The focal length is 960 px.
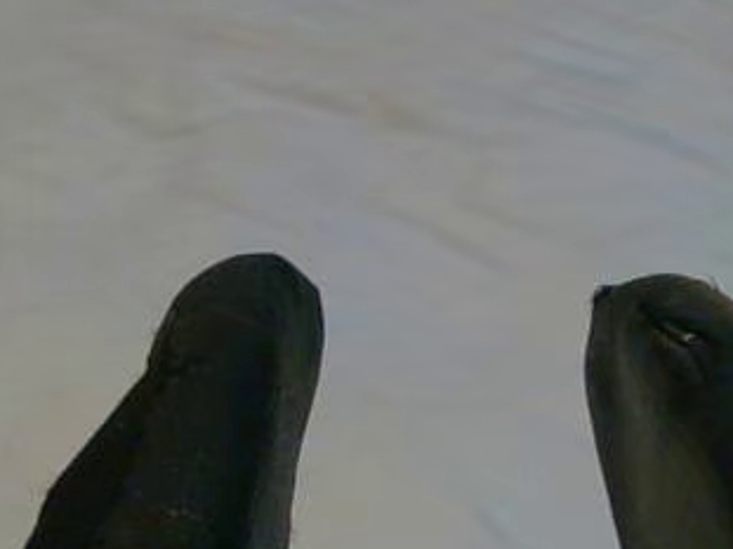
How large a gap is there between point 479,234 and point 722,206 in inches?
4.04

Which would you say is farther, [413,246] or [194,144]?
[194,144]

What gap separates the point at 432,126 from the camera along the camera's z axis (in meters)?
0.487

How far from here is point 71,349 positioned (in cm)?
40.5

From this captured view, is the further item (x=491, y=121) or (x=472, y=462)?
(x=491, y=121)

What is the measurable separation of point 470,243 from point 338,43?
20.7 centimetres

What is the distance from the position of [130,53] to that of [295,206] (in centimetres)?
21.7

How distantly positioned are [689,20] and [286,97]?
0.738ft

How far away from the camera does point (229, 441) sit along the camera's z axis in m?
0.069

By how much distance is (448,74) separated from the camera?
1.713ft

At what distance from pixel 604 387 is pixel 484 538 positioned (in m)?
0.219

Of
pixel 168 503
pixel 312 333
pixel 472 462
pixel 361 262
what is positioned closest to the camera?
pixel 168 503

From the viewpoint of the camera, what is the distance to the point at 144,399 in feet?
0.247

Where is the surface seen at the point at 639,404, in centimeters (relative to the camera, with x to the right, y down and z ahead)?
(2.5, 1.2, 8.7)

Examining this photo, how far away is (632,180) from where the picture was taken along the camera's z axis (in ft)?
1.399

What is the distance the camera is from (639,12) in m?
0.534

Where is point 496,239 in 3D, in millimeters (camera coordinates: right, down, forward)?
(56, -15, 413)

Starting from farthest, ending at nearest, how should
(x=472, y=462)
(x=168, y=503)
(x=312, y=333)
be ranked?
1. (x=472, y=462)
2. (x=312, y=333)
3. (x=168, y=503)

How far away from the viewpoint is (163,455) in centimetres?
6.8

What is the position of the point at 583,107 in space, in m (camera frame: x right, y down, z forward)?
(0.108, -0.083, 0.476)

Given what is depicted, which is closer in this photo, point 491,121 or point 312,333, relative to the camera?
point 312,333

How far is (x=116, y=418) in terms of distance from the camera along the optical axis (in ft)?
0.249
